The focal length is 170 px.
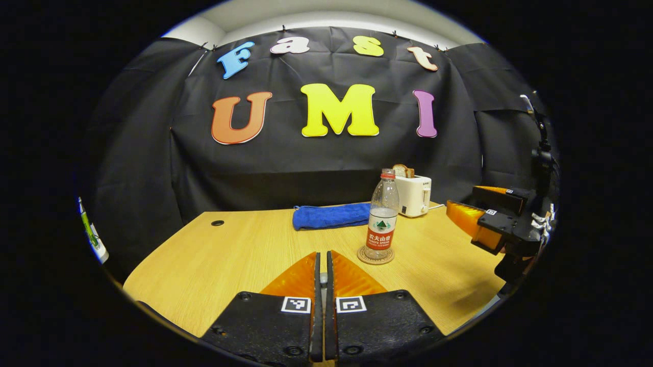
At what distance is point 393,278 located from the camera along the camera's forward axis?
0.825 feet

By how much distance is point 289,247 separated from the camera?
1.278ft

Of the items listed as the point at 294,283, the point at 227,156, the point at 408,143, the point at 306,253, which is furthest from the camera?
the point at 408,143

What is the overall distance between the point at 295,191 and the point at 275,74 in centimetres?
68.2

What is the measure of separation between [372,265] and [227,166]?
688 millimetres

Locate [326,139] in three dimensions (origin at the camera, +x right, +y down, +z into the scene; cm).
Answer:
(0.9, -22.8, 66.9)

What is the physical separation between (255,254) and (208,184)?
1.694 feet

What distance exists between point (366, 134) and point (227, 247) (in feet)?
2.33

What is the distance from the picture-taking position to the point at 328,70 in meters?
0.62

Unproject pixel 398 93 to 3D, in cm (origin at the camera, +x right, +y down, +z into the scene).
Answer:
(39.0, -55.8, 65.4)

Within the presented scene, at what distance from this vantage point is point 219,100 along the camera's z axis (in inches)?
23.28

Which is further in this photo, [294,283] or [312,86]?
[312,86]

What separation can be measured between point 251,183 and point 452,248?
77.2cm

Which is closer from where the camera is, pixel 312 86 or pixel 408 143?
pixel 312 86

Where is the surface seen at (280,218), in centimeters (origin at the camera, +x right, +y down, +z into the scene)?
(-16.6, 13.8, 59.2)

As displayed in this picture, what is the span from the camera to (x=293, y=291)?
0.08 metres

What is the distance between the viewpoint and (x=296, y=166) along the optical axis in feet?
2.18

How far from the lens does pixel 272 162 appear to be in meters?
0.65

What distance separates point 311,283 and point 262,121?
0.72 metres

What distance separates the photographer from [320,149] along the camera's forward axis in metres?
0.67

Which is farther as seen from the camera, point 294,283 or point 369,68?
point 369,68

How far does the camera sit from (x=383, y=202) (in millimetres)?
291

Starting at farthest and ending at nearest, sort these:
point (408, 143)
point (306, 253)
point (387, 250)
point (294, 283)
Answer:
point (408, 143) > point (306, 253) > point (387, 250) > point (294, 283)
